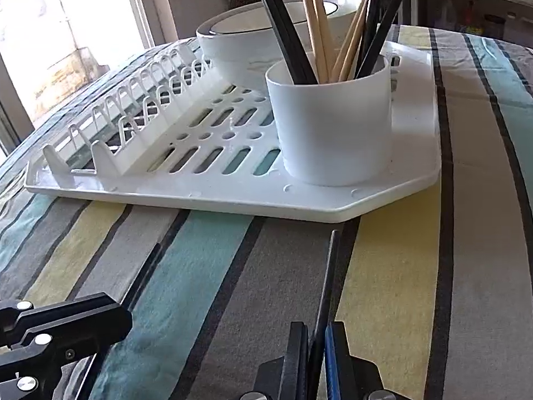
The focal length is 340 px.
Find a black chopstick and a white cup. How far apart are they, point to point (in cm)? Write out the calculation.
Black chopstick: at (291, 48), depth: about 17.7 cm
White cup: at (335, 131), depth: about 16.2 cm
Difference across the image: about 6.4 cm
Depth difference = 17.7 - 16.2 = 1.5 cm
Total distance = sqrt(difference across the image^2 + depth difference^2) = sqrt(6.4^2 + 1.5^2) = 6.6 cm
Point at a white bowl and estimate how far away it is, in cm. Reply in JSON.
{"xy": [238, 40], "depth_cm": 21.5}
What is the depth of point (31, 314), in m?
0.11
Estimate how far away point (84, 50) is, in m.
2.57
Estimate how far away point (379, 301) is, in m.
0.15
